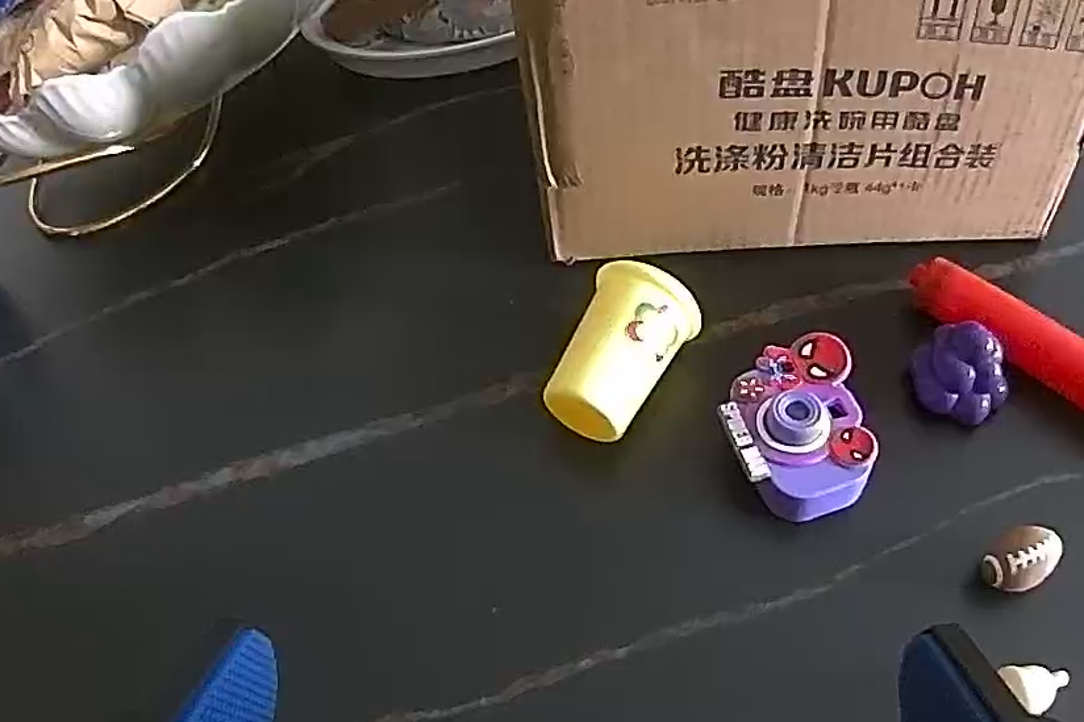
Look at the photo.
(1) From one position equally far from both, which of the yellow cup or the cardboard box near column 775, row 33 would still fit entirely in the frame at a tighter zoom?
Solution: the yellow cup
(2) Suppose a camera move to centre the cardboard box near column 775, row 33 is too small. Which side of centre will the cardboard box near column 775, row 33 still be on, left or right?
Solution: right
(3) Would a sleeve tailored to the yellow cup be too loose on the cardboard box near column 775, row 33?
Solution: no
